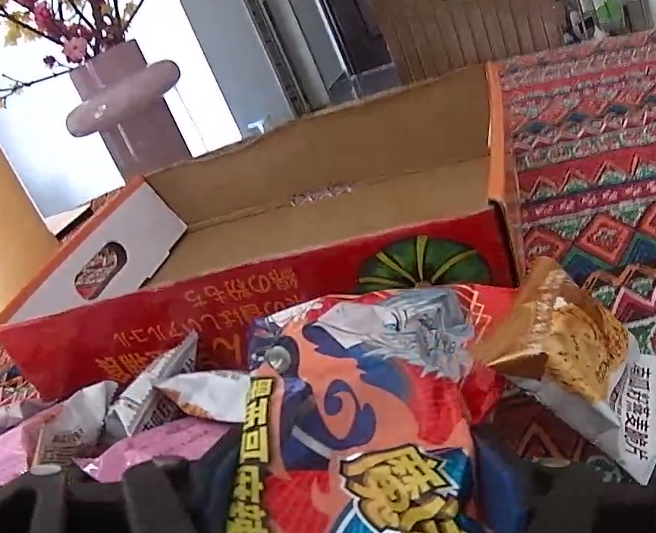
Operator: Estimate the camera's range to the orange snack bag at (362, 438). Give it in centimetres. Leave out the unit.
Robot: 11.1
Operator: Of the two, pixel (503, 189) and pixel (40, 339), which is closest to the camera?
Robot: pixel (503, 189)
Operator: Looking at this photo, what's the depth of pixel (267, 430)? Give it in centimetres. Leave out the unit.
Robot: 11.5
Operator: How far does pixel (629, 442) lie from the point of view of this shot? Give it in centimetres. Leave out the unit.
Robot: 13.3
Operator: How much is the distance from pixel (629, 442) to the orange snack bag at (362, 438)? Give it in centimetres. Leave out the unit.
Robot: 7.9
